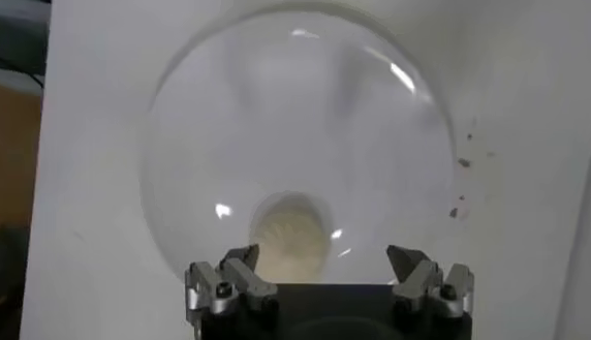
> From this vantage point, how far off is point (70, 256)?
About 36.0 centimeters from the camera.
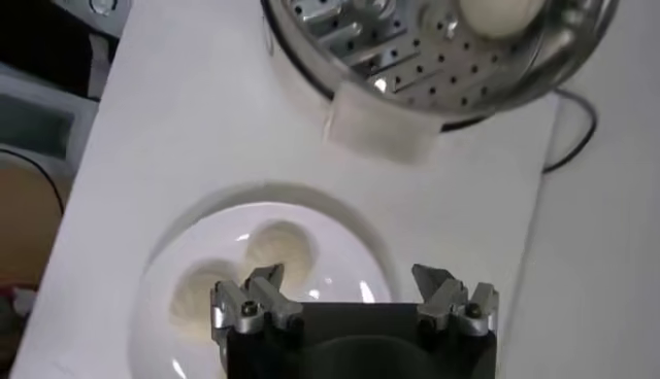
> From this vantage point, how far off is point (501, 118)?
About 49.0 centimeters from the camera.
